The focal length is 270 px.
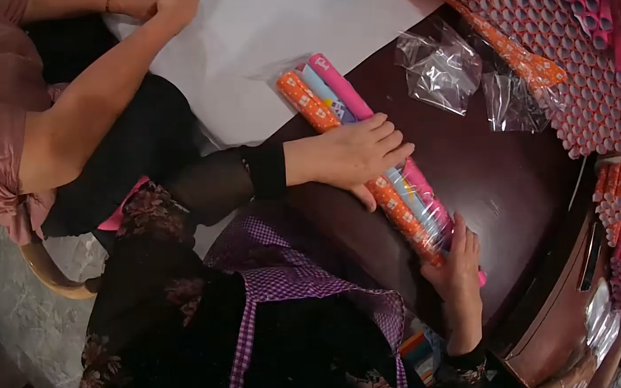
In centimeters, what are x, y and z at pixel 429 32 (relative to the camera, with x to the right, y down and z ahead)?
(23.3, -31.2, 42.3)

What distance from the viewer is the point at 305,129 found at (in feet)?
1.354

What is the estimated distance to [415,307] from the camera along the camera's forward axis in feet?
1.320

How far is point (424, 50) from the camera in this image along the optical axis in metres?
0.412

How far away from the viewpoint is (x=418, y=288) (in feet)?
1.308

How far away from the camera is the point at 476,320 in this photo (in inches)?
12.82

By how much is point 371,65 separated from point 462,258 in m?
0.334

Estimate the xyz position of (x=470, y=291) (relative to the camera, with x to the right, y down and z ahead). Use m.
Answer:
(0.235, 0.144, 0.330)

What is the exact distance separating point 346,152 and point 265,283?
0.612ft

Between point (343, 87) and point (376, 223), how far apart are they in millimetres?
208

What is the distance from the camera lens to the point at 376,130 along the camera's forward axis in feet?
1.168

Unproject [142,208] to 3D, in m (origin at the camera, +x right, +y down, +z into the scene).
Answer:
(-0.181, 0.016, 0.253)

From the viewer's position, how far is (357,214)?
0.414m

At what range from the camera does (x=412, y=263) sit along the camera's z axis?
397mm

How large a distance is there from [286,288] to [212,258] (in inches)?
11.47

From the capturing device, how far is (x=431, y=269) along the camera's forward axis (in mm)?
371
